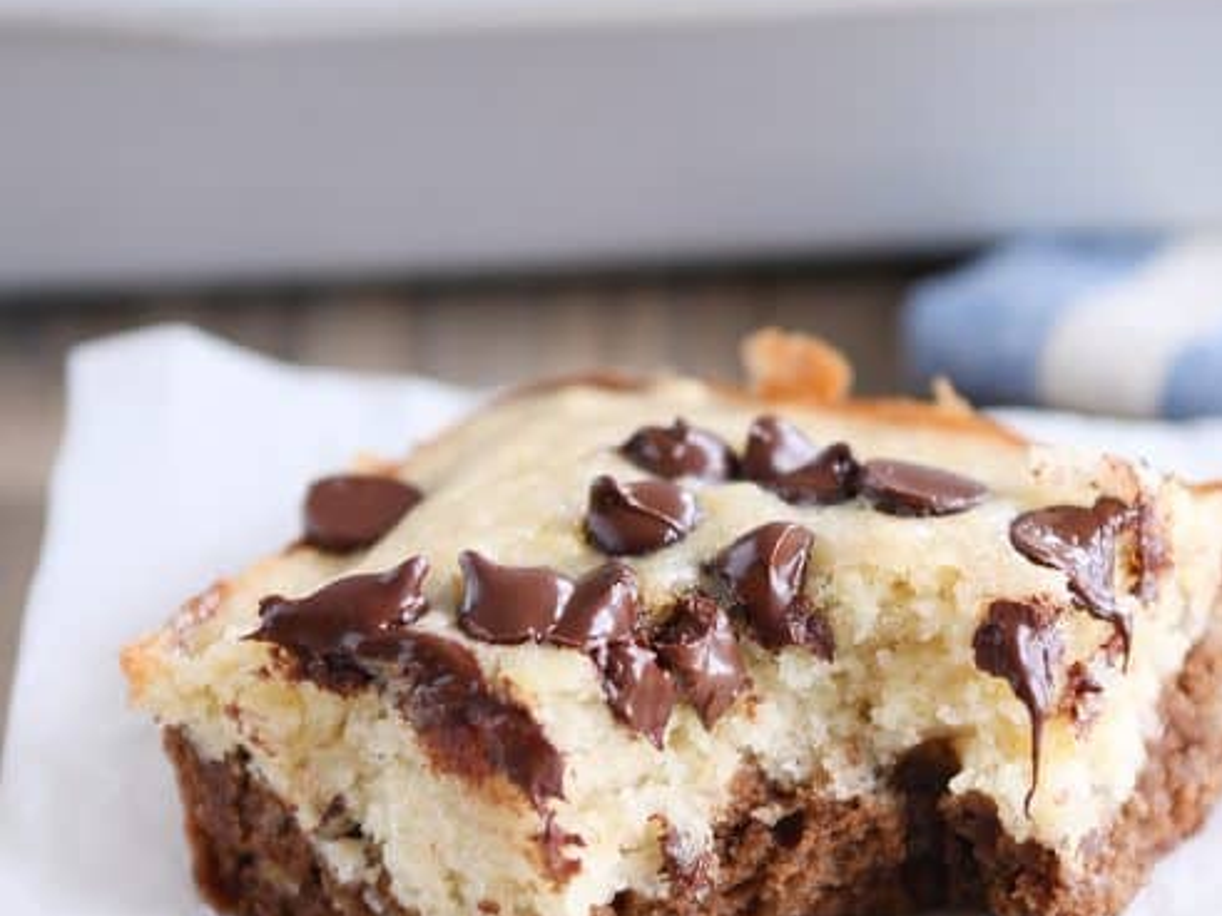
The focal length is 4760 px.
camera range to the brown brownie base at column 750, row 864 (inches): 13.1
